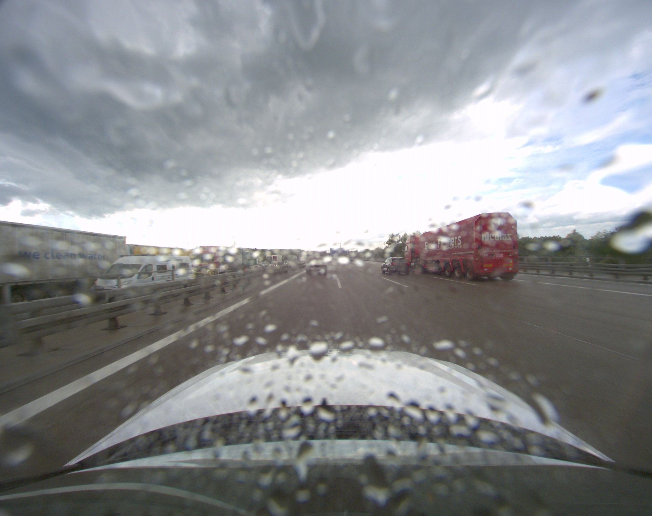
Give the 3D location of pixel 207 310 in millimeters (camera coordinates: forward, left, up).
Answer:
(7211, 3637, -1565)

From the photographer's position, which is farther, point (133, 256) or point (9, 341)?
point (133, 256)

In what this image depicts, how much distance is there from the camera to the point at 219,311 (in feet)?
23.1

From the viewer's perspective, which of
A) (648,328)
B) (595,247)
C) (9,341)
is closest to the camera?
(9,341)

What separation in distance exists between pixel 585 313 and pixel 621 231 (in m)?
30.8

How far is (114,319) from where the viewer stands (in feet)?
16.9

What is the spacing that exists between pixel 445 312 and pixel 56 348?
7.89m

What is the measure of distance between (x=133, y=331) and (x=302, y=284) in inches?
370

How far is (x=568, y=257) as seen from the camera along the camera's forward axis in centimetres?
1847

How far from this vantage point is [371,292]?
10.6 metres

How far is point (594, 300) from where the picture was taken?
7.85 metres

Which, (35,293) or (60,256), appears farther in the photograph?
(60,256)

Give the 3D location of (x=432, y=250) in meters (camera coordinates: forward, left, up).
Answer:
(20.50, -8.52, 0.51)

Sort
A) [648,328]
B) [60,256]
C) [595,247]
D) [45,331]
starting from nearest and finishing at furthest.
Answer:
[45,331] → [648,328] → [60,256] → [595,247]

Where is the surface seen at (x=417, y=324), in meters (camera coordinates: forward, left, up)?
(5.42, -1.93, -1.49)

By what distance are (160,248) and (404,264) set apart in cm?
2999

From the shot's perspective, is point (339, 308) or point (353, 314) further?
point (339, 308)

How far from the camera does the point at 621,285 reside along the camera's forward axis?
11.0m

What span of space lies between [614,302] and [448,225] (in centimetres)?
1141

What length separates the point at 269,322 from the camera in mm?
5778

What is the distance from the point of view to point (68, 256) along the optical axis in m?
13.3

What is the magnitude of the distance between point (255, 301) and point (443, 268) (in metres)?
15.4

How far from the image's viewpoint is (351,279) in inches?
660
